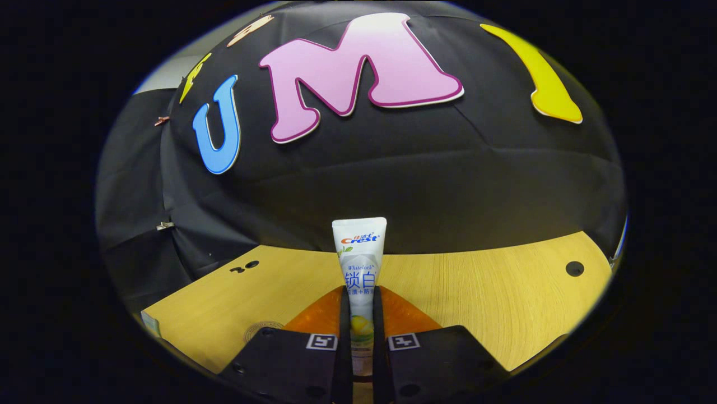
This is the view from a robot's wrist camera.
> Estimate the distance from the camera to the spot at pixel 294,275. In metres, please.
0.395m
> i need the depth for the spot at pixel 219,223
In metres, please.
0.587m
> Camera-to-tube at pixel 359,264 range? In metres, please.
0.136m
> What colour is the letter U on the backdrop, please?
The letter U is blue.
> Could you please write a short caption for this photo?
A gripper holds a tube of Crest toothpaste in front of a wooden table and a black backdrop with colourful letters.
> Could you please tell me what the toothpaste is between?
The two gripper fingers
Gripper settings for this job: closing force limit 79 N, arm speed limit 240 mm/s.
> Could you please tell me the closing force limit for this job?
79 N
